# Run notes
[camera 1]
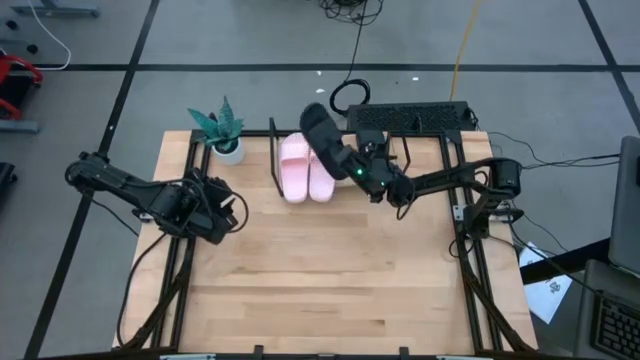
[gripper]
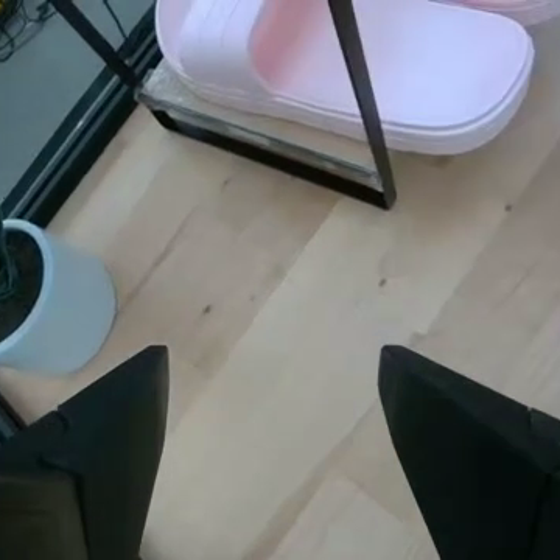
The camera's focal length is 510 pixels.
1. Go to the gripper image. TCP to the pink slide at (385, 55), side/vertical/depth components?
right: 74 millimetres, up: 80 millimetres, forward: 210 millimetres
